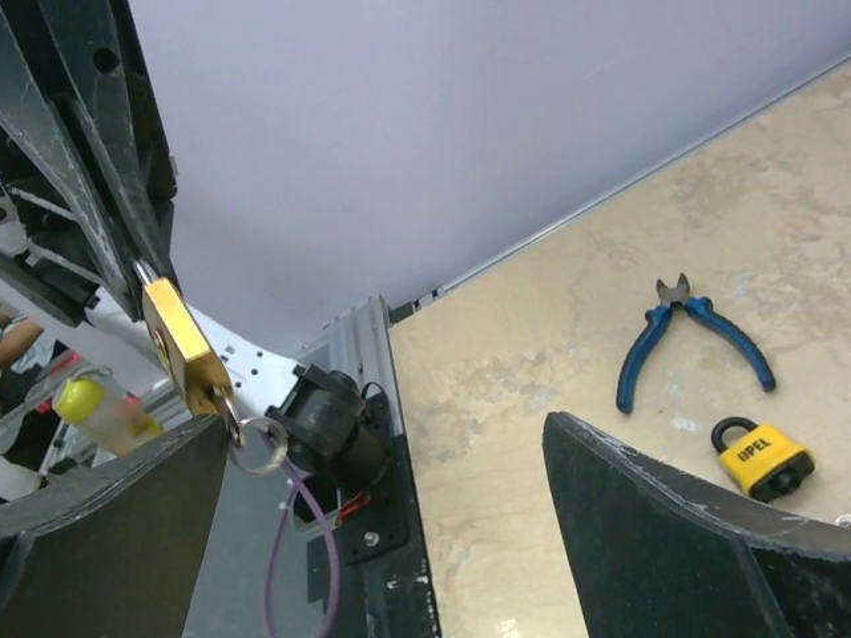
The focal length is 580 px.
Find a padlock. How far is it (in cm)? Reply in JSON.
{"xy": [769, 464], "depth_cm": 38.5}
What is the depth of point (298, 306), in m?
0.843
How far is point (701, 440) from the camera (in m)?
0.452
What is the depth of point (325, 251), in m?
0.791
